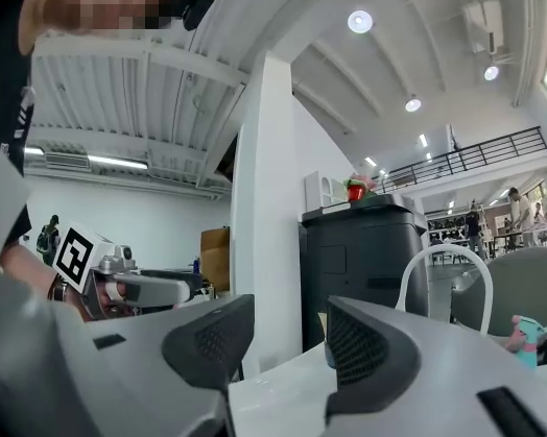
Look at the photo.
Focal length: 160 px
Which is nearer to the camera, would you say: pixel <255, 249> or pixel <199, 160>?
Options: pixel <199, 160> | pixel <255, 249>
pixel <255, 249>
Which is nearer to the camera, would you say: pixel <312, 148> or pixel <165, 262>?
Options: pixel <312, 148> | pixel <165, 262>
pixel <312, 148>
Which is nearer to the camera, would you say: pixel <334, 312> or pixel <415, 176>?
Options: pixel <415, 176> | pixel <334, 312>
pixel <334, 312>
Pixel <261, 83>: more than 2 m from the lens or not?
Options: No | Yes
No
